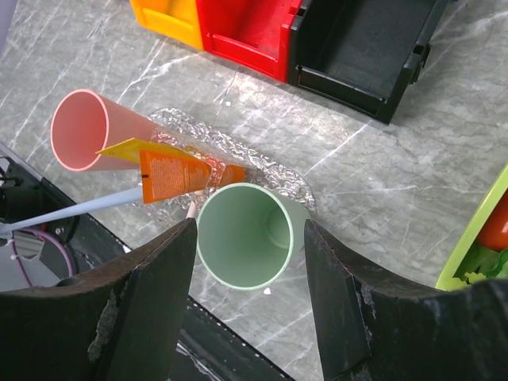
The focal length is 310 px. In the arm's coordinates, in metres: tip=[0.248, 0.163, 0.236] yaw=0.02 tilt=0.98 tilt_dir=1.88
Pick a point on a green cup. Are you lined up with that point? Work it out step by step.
Green cup: at (251, 225)
Where the gripper would land, going straight down: (333, 214)
Gap right in the image ≈ -0.084 m
Gap up in the image ≈ -0.013 m
Image right, in the arm's axes = (cos(yaw), sin(yaw)) = (cos(0.02), sin(0.02)) = (1.000, 0.020)
Image up, in the arm's axes = (-sin(yaw), cos(yaw)) = (-0.020, 1.000)
Move = gap right × image right + gap up × image up = -0.084 × (1.000, 0.020) + (-0.013) × (-0.020, 1.000) = (-0.084, -0.015) m
Goal = tip + move = (0.248, 0.163) + (-0.084, -0.015) = (0.164, 0.148) m
Distance to move = √((-0.084)² + (-0.015)²) = 0.085 m
Lined up (within 0.02 m)? 0.085 ≥ 0.02, so no
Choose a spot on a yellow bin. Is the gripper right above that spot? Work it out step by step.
Yellow bin: at (173, 19)
Where the gripper would land, going straight down: (333, 214)
Gap right in the image ≈ -0.189 m
Gap up in the image ≈ 0.244 m
Image right, in the arm's axes = (cos(yaw), sin(yaw)) = (cos(0.02), sin(0.02)) = (1.000, 0.020)
Image up, in the arm's axes = (-sin(yaw), cos(yaw)) = (-0.020, 1.000)
Move = gap right × image right + gap up × image up = -0.189 × (1.000, 0.020) + 0.244 × (-0.020, 1.000) = (-0.194, 0.240) m
Goal = tip + move = (0.248, 0.163) + (-0.194, 0.240) = (0.054, 0.403) m
Distance to move = √((-0.194)² + 0.240²) = 0.309 m
Lined up (within 0.02 m)? 0.309 ≥ 0.02, so no
